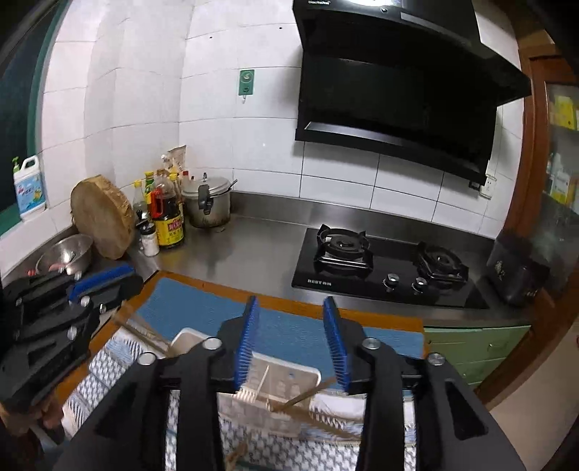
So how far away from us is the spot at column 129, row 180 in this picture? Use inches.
It's about 28 inches away.

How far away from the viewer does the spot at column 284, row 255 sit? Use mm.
About 782 millimeters.

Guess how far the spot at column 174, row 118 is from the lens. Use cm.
Maybe 87 centimeters.

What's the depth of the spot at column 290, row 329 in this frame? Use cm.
Somewhere near 45 centimeters.

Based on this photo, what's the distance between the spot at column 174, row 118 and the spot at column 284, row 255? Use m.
approx 0.87 meters

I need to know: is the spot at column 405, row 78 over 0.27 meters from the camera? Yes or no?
yes

